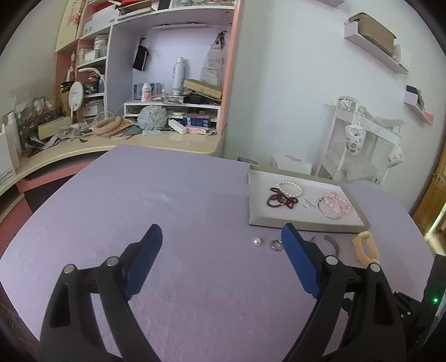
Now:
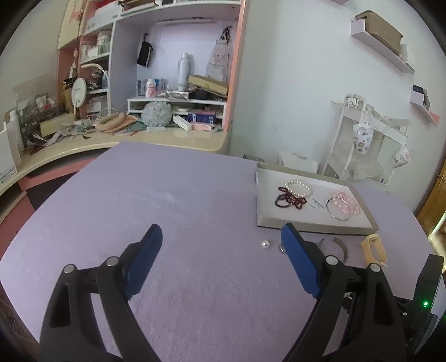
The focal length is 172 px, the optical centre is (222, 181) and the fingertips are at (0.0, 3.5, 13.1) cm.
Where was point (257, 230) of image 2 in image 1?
[249, 228]
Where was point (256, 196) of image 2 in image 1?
[248, 196]
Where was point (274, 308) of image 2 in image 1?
[266, 303]
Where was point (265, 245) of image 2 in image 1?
[257, 243]
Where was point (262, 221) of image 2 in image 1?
[253, 220]
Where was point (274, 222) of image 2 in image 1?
[265, 221]
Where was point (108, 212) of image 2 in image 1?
[105, 213]
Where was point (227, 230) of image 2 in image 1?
[220, 229]
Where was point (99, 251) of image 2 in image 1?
[96, 249]
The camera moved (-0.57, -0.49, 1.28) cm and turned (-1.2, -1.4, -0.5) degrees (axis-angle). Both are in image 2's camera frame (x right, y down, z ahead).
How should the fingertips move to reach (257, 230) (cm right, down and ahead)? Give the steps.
Same point in image 1: (249, 228)
Lens distortion: small
With the camera's turn undone = (249, 228) rotated by (1.2, 1.4, 0.5) degrees = (253, 225)
Disparity in y = 225 - 230 = -5 px, too small to triangulate
Depth ≈ 27.5 cm
Right of the camera ≈ 5.8 cm
Down from the camera ≈ 8.1 cm
Offset = (right, down, depth) - fingertips = (5.8, 8.1, 27.5) - (0.0, 3.5, 13.1) = (5.8, 4.6, 14.4) cm
Would the fingertips close on that exact spot? no
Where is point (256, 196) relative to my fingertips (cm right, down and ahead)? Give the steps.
Same point in image 1: (248, 196)
Lens distortion: small
With the camera's turn undone = (248, 196) rotated by (1.2, 1.4, 0.5) degrees = (252, 193)
Disparity in x = 252 - 256 = -4 px, too small to triangulate
Depth ≈ 35.0 cm
Right of the camera = (x - centre x) · depth / focal length = (256 - 222) · 35.0 / 172 = 6.9 cm
Down from the camera = (y - centre y) · depth / focal length = (196 - 181) · 35.0 / 172 = 3.1 cm
Offset = (right, down, depth) - fingertips = (6.9, 3.1, 35.0) - (0.0, 3.5, 13.1) = (6.9, -0.4, 21.9) cm
Would the fingertips close on that exact spot? no
